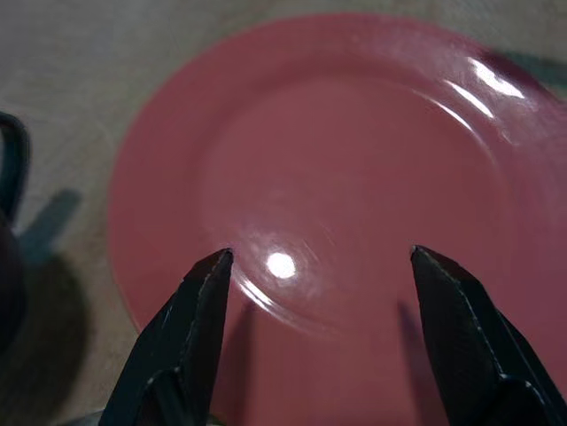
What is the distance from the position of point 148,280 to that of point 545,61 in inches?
9.35

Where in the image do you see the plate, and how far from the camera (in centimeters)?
[353, 132], 18.4 centimeters

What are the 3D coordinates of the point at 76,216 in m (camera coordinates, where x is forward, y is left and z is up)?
(0.165, 0.095, -0.002)

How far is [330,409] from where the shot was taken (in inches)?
4.72

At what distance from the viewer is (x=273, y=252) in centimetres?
15.0

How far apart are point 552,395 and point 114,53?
0.247m

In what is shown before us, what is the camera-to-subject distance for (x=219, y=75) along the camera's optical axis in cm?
19.3

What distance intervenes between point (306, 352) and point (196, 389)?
0.201ft

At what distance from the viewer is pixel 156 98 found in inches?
6.99

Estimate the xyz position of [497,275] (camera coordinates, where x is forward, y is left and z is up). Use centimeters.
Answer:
(14.5, -8.2, -2.5)

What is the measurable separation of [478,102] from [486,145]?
0.028 m

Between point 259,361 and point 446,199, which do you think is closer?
point 259,361

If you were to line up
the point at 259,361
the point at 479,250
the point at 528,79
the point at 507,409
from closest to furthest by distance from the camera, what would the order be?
1. the point at 507,409
2. the point at 259,361
3. the point at 479,250
4. the point at 528,79

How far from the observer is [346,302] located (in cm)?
14.0

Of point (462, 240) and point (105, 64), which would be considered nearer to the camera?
point (462, 240)

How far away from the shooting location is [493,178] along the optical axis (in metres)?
0.169

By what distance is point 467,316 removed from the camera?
77 mm

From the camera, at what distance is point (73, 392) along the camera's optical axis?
131 mm
